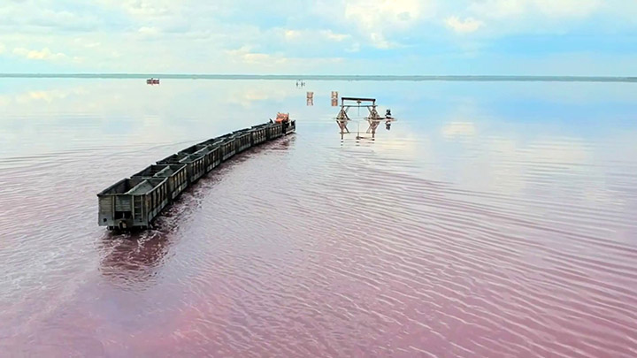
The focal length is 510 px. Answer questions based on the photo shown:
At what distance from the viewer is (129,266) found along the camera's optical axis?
1645 centimetres

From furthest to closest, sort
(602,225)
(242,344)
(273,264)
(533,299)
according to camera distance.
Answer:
(602,225) > (273,264) > (533,299) > (242,344)

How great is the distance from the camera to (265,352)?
37.8ft

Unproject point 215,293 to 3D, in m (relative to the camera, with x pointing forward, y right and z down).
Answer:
(14.38, -2.89, 3.23)

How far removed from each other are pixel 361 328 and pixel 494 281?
16.0ft

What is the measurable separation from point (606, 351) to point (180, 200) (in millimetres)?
19364

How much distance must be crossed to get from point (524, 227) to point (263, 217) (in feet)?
34.6

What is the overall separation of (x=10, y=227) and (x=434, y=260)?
1609 cm

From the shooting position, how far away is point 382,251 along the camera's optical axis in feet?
57.6

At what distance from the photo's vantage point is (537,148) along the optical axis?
133 ft

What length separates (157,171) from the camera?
26719 millimetres

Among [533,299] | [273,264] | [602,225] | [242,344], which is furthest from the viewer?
[602,225]

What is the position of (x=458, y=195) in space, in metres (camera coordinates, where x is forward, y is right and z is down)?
(24.89, 6.82, 0.82)

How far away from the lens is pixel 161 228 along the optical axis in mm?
20422

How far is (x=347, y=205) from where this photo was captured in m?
23.5

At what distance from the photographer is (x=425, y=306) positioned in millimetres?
13609

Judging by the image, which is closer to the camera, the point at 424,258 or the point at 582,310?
the point at 582,310

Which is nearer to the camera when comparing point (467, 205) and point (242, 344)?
point (242, 344)

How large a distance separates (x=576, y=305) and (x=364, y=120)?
2511 inches

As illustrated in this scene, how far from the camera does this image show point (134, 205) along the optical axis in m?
19.6

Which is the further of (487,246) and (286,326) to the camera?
(487,246)

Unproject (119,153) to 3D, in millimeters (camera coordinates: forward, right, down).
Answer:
(38312, -14859, -1919)

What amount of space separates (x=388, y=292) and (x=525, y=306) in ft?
11.8
